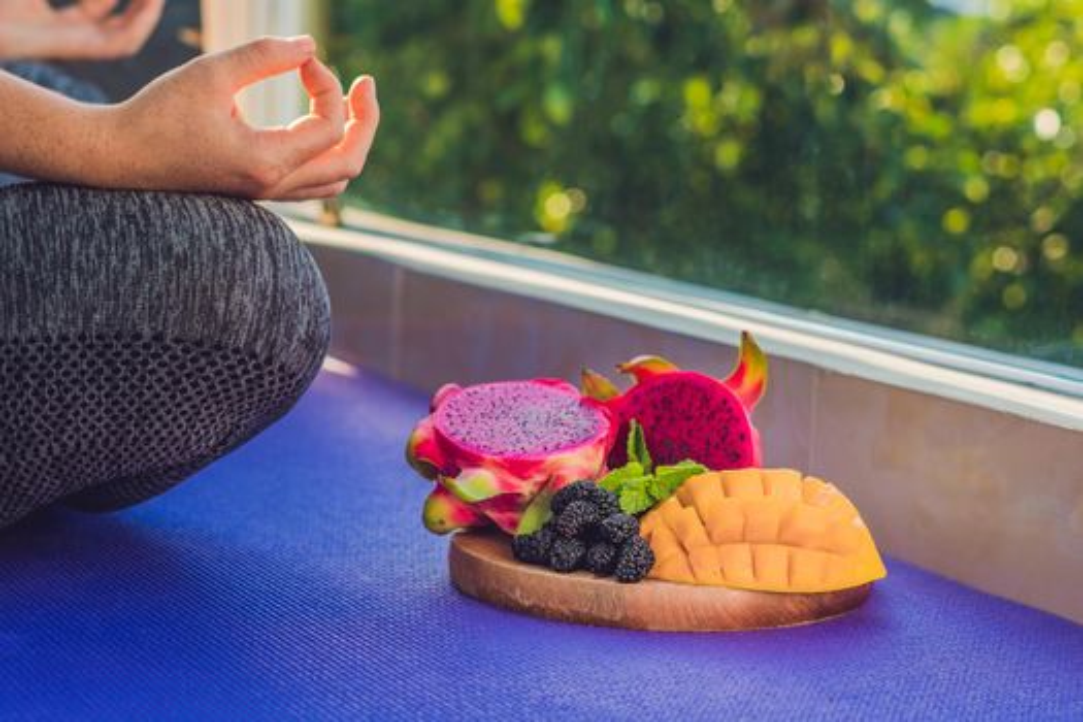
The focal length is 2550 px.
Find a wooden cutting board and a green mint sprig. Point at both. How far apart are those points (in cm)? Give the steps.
Wooden cutting board: at (626, 601), depth ≈ 132.2 cm
Green mint sprig: at (646, 475), depth ≈ 140.0 cm
Gap in the image plane ≈ 6.3 cm
Depth gap = 140.0 - 132.2 = 7.8 cm
Straight-line distance = √(gap in the image plane² + depth gap²) = √(6.3² + 7.8²) = 10.0 cm
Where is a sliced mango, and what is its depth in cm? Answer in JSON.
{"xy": [762, 533], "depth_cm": 134.1}
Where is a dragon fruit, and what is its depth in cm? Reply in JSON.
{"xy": [506, 450], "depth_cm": 138.9}
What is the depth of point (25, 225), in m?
1.27
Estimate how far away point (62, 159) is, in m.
1.28
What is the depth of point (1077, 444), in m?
1.41
